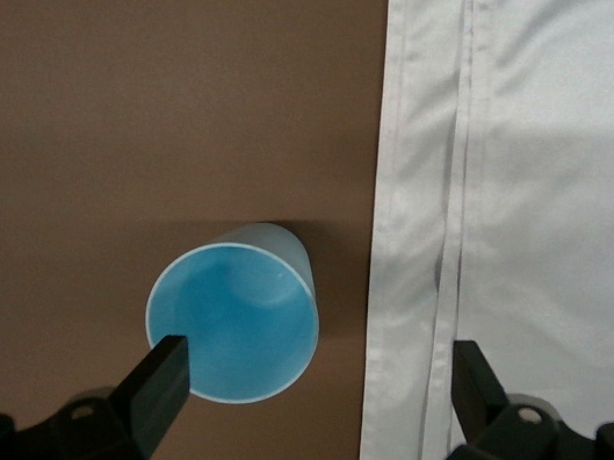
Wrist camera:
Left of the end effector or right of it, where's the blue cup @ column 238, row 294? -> It's left for the blue cup @ column 238, row 294.
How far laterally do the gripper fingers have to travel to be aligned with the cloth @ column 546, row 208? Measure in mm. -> It's 130 mm right.
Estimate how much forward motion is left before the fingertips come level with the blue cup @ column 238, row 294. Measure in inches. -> 4.5 in ahead.
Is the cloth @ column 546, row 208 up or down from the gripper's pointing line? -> Move up.
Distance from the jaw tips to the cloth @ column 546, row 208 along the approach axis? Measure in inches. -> Estimated 4.5 in.
